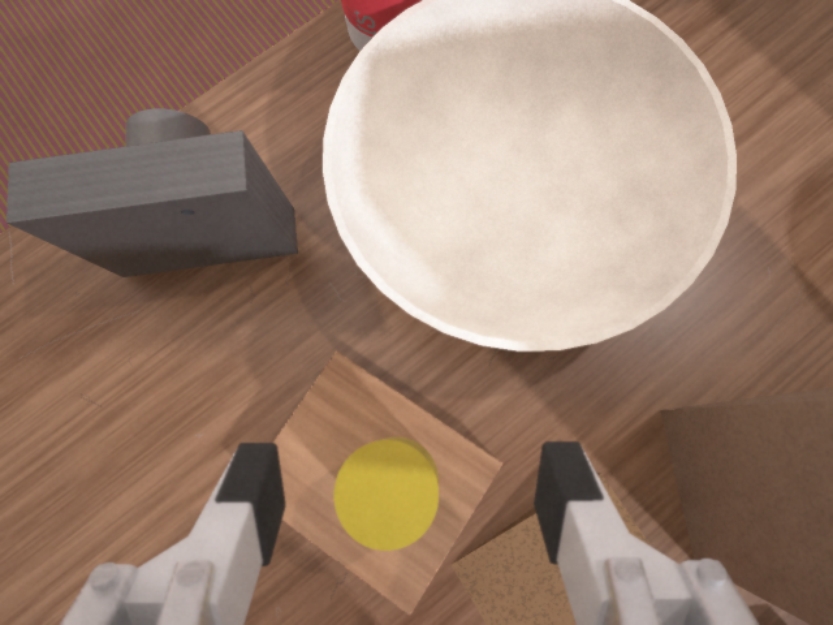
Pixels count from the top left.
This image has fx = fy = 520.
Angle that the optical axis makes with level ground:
78°
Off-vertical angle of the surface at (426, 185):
83°
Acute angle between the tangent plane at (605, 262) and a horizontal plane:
42°
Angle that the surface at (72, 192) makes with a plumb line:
90°
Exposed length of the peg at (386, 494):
4 cm
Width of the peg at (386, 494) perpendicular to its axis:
3 cm
